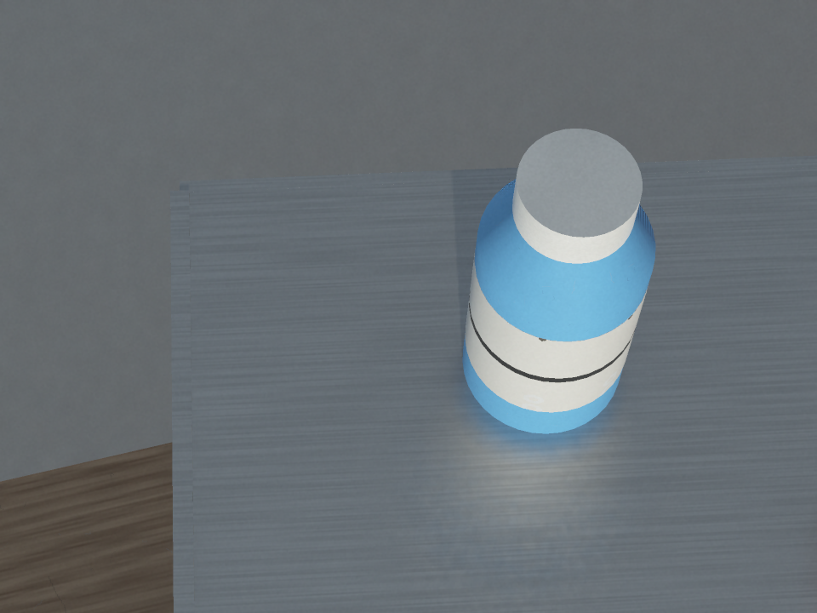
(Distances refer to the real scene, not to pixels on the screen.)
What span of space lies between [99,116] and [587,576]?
1423 millimetres

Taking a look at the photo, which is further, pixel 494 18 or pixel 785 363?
pixel 494 18

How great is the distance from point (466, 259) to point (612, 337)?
0.267 ft

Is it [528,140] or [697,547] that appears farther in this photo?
[528,140]

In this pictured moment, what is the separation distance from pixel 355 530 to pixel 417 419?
37mm

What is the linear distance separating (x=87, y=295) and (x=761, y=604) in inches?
52.37

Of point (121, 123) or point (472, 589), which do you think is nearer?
point (472, 589)

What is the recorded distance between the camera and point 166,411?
67.84 inches

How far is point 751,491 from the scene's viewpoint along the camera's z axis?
1.712 ft

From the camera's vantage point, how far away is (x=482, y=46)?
1914mm

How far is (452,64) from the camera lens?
1903 millimetres

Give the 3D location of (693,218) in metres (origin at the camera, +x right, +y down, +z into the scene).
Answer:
(0.084, -0.026, 0.561)

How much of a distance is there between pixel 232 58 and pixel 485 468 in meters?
1.421

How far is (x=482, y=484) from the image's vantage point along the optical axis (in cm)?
52.1

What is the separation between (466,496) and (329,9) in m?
1.457

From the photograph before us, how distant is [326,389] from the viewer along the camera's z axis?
1.746 ft

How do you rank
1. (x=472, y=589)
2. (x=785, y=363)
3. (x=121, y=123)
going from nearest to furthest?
(x=472, y=589)
(x=785, y=363)
(x=121, y=123)

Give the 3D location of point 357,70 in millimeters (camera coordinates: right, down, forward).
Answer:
(-52, -236, 1897)

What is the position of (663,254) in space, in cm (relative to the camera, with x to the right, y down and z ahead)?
(7.5, -1.5, 55.5)

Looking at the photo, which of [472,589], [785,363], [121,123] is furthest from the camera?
[121,123]

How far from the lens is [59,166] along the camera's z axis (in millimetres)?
1837

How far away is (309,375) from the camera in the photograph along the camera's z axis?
1.752 feet

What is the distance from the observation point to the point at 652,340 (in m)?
0.542
